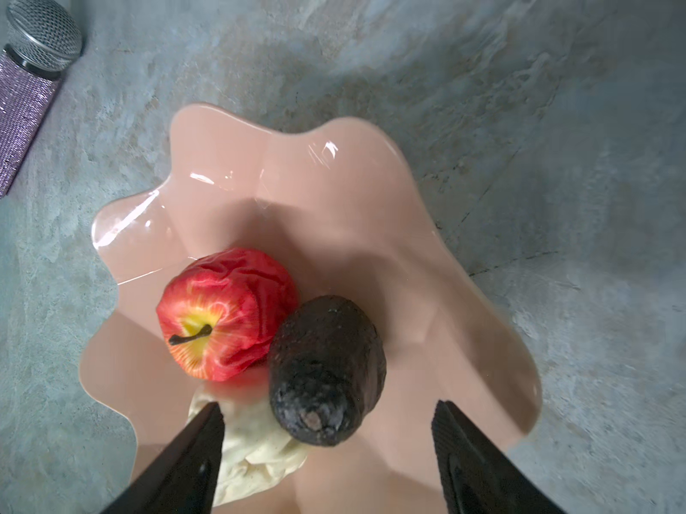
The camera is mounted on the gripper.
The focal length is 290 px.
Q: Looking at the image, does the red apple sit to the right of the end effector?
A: no
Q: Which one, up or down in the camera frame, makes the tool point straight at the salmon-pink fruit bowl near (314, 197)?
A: up
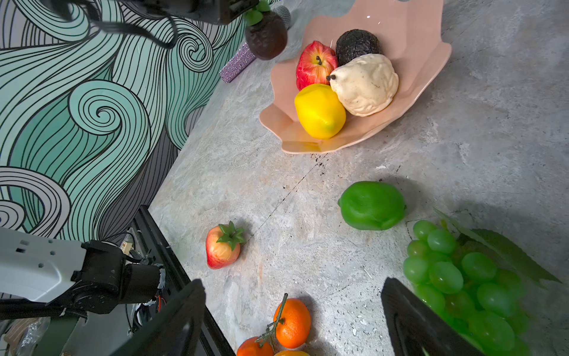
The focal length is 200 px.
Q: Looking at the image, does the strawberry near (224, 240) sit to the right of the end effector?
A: no
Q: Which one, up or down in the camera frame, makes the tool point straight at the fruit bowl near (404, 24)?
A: up
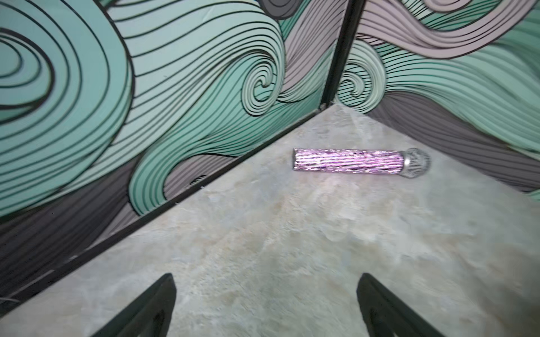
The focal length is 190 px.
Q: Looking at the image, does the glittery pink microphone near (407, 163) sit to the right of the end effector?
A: yes
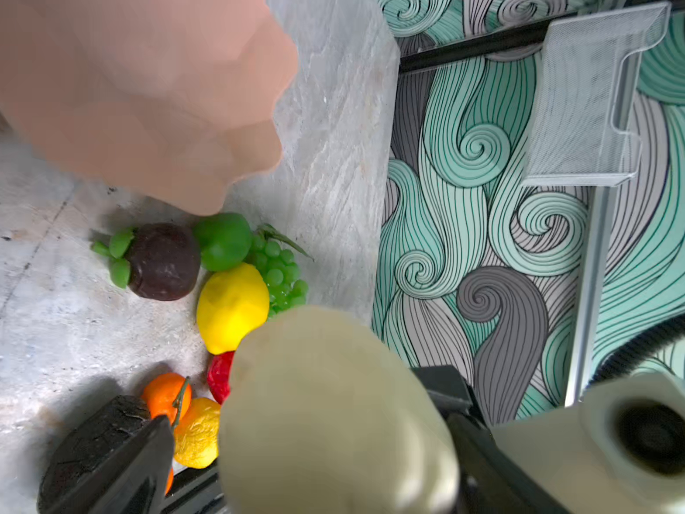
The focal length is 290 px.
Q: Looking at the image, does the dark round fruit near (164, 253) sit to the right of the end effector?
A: no
